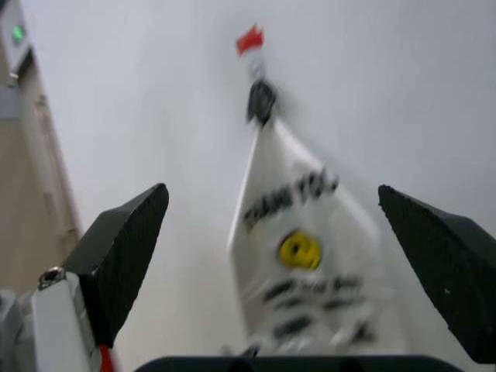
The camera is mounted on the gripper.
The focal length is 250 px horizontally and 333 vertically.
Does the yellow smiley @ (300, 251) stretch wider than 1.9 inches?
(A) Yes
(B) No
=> A
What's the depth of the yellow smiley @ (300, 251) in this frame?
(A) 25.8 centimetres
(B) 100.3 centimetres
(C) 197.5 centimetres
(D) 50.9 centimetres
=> D
